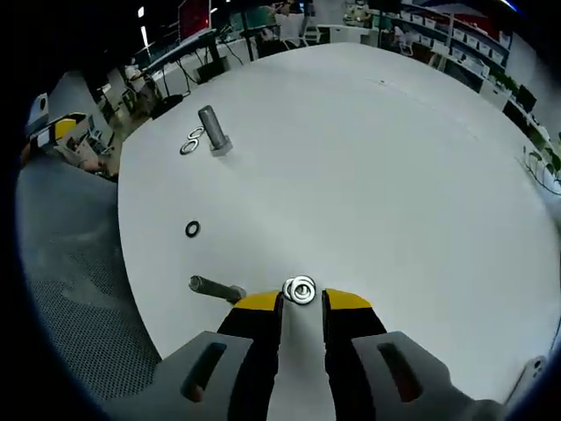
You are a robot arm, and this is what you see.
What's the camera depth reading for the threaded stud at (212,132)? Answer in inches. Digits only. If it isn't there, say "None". 8.0
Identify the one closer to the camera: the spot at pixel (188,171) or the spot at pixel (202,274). spot at pixel (202,274)
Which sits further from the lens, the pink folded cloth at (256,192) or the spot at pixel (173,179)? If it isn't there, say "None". None
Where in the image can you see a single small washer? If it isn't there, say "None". (192,230)
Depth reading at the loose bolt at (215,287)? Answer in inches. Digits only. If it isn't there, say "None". 3.8
